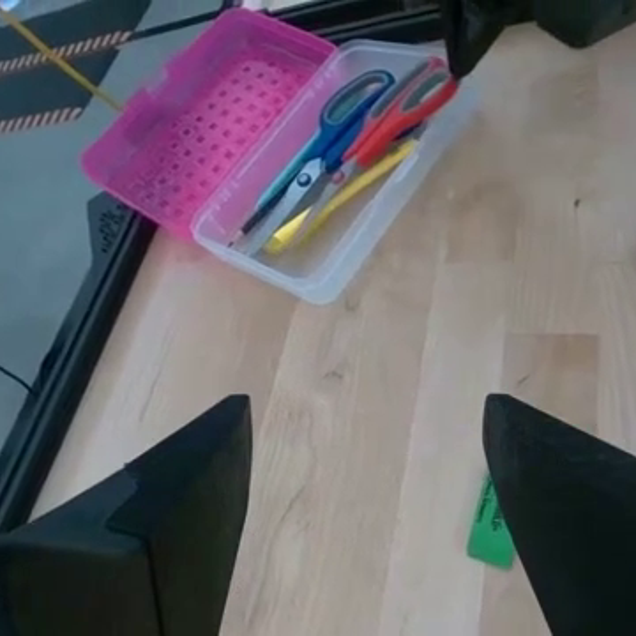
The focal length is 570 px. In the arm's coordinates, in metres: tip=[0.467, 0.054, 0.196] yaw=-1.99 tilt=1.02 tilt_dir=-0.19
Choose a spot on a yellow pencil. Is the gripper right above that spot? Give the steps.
Yellow pencil: pixel (341, 191)
Spot straight below the gripper: (498, 604)
Offset right in the picture ≈ -0.057 m
Offset up in the picture ≈ 0.269 m
Picture right, in the arm's axes = (cos(yaw), sin(yaw)) = (cos(-1.99), sin(-1.99)) = (-0.407, -0.913)
Picture up, in the arm's axes = (-sin(yaw), cos(yaw)) = (0.913, -0.407)
Move = offset right × picture right + offset up × picture up = -0.057 × (-0.407, -0.913) + 0.269 × (0.913, -0.407) = (0.269, -0.057) m
New position = tip + move = (0.467, 0.054) + (0.269, -0.057) = (0.736, -0.003) m
Distance to move = √(0.269² + (-0.057)²) = 0.275 m
Lined up (within 0.02 m)? 0.275 ≥ 0.02, so no
